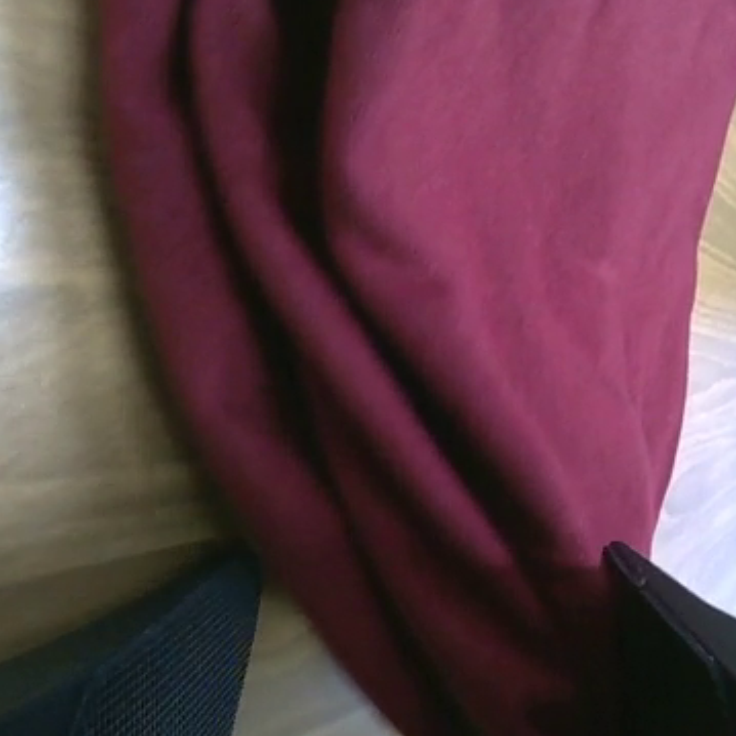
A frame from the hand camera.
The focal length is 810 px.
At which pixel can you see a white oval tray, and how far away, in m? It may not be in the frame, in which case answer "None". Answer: None
For this frame, decide whether the end effector is aligned with the folded maroon shirt @ (x=452, y=308) to within 0.038 m. Write 1 for yes and 0 for no. It may not be in the frame, in which case answer "None". Answer: 0
